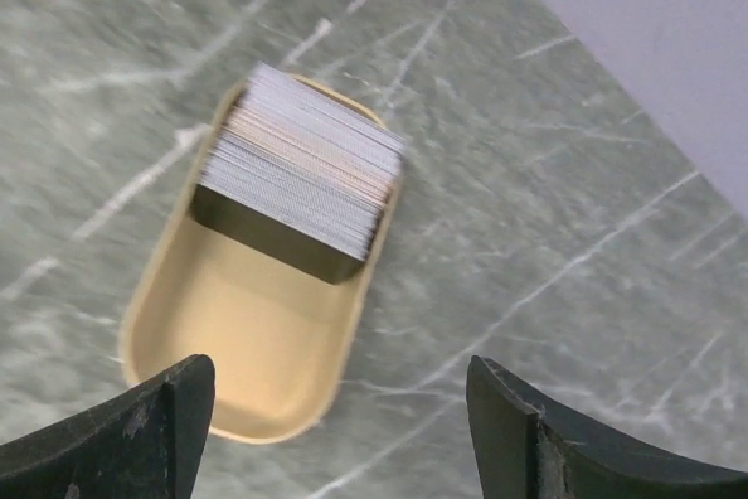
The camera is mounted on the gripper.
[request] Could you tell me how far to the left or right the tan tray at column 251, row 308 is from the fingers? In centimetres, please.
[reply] 5.5 cm left
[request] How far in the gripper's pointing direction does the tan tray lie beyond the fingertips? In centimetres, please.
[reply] about 10.9 cm
